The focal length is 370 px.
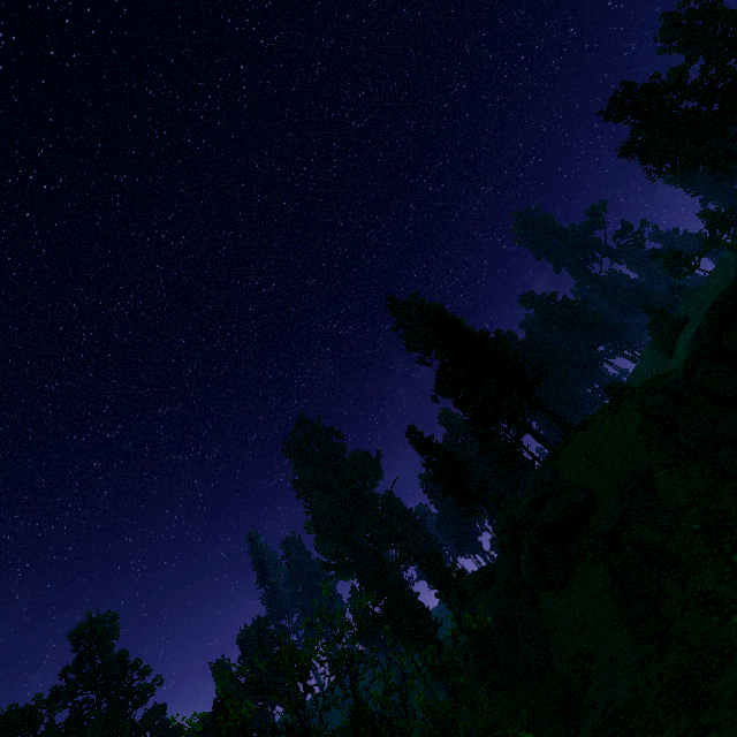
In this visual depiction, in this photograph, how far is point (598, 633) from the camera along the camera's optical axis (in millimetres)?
17484

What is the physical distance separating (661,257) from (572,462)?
67579 mm

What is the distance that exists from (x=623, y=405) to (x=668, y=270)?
65565 millimetres

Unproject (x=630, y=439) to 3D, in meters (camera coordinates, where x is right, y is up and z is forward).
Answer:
(13.26, -3.59, 18.66)

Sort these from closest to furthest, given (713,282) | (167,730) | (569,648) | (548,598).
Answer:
(569,648), (548,598), (713,282), (167,730)

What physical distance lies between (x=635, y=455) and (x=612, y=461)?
1184 mm

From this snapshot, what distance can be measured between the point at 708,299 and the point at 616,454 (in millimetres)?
53764

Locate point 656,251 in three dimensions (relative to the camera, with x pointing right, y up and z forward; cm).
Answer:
(5397, 2187, 6894)

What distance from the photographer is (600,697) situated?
15.8m

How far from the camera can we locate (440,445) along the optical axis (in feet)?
146

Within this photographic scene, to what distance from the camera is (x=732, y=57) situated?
195 ft

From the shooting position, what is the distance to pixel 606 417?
837 inches

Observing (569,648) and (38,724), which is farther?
(38,724)

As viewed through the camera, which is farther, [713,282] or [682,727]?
[713,282]

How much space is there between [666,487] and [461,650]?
485 inches

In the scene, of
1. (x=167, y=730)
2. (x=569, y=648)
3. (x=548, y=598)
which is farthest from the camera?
(x=167, y=730)

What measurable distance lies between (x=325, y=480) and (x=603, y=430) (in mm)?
66362

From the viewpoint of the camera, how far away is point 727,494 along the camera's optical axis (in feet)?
45.6

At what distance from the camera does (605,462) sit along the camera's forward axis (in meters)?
19.3

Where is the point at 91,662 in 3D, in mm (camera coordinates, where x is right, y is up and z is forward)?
(-53173, -56489, 70750)

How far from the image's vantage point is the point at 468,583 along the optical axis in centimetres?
3797

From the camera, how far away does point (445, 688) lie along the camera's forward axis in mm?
66125

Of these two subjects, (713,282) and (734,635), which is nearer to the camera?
(734,635)
